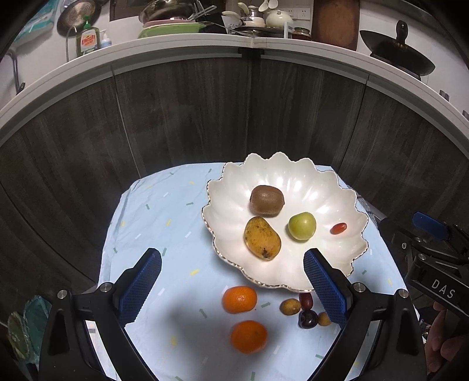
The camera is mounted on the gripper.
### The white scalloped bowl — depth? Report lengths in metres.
0.332 m

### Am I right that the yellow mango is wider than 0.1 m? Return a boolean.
false

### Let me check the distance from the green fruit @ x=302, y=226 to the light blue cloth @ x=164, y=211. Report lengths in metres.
0.253 m

